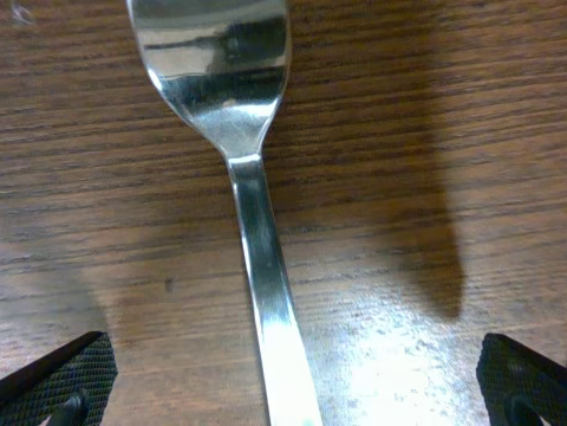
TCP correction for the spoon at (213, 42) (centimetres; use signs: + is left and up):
[1.4, 7.0]
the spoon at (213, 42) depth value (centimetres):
6.7
